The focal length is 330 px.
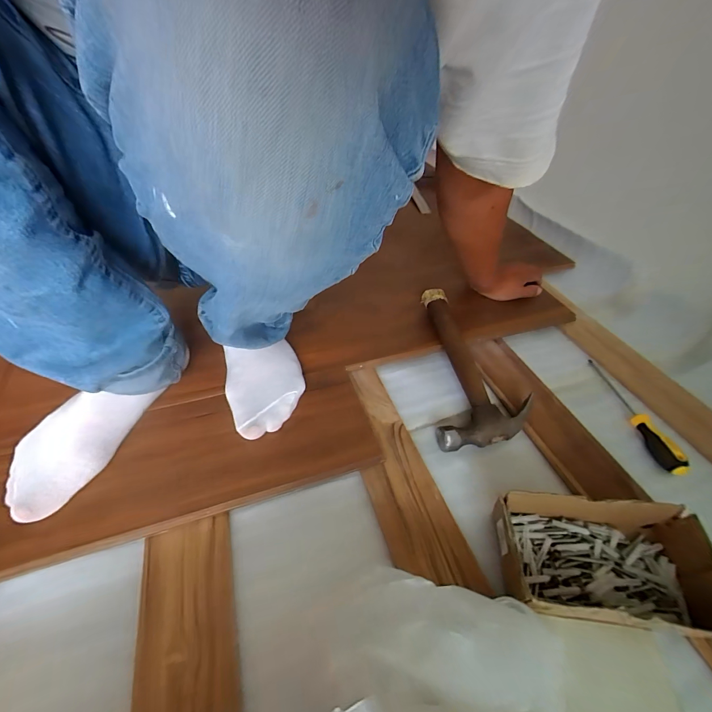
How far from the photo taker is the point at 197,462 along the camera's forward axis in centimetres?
37.6

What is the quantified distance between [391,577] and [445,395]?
0.906 ft

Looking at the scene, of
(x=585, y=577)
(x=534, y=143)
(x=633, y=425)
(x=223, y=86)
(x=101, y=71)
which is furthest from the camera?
(x=633, y=425)

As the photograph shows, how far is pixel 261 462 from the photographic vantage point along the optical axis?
0.392m

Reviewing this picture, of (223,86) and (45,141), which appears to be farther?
(45,141)

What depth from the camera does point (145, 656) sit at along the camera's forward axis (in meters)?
0.281

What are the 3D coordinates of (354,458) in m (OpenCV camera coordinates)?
(-0.001, 0.125, 0.405)

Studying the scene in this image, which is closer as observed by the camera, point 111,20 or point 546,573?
point 111,20

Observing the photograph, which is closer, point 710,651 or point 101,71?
point 101,71

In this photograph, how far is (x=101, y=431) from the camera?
0.361 metres

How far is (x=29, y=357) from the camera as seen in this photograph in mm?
318

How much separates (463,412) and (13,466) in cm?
53.1

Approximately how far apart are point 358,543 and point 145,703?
0.206 metres

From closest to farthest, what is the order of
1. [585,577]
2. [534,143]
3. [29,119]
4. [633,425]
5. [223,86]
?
[223,86] < [29,119] < [534,143] < [585,577] < [633,425]

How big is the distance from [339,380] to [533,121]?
35.3 cm

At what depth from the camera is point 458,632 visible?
230 mm

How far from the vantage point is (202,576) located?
1.061ft

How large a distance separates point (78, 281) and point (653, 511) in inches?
22.14

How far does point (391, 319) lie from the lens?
1.982 ft

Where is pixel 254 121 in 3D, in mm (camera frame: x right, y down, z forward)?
(-33, -76, 108)

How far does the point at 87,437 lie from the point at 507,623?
1.415 ft

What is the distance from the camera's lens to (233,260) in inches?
6.90

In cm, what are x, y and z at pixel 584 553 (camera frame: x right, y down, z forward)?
(22.9, 19.9, 33.4)
